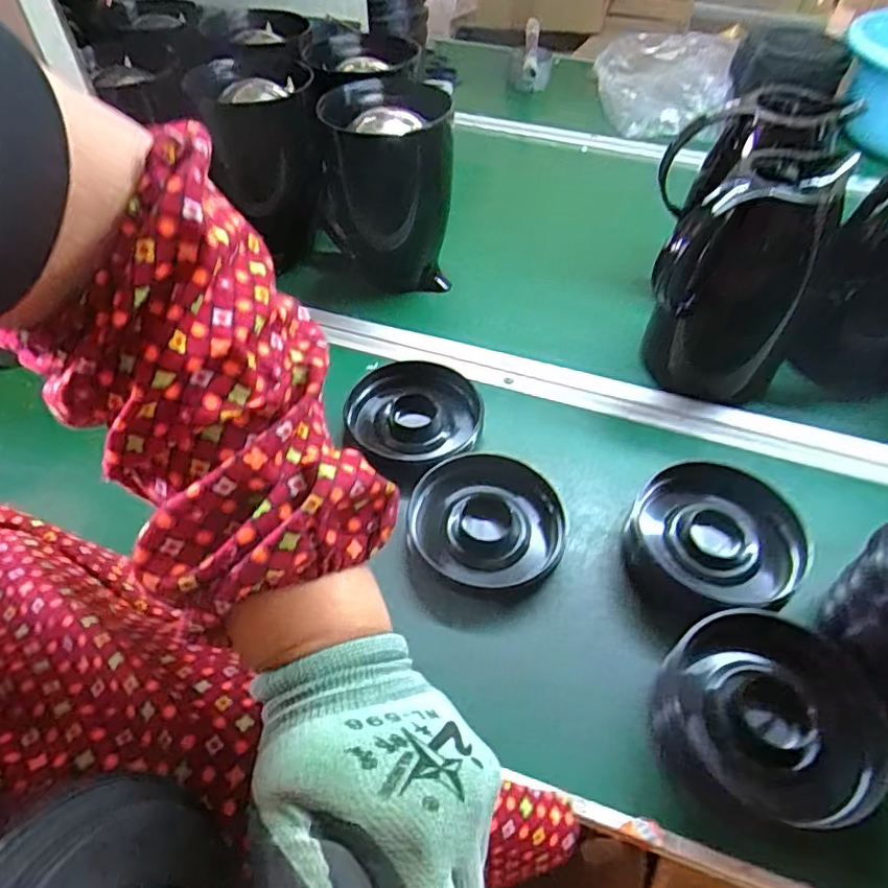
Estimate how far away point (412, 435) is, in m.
0.533
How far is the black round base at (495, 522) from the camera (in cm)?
47.8
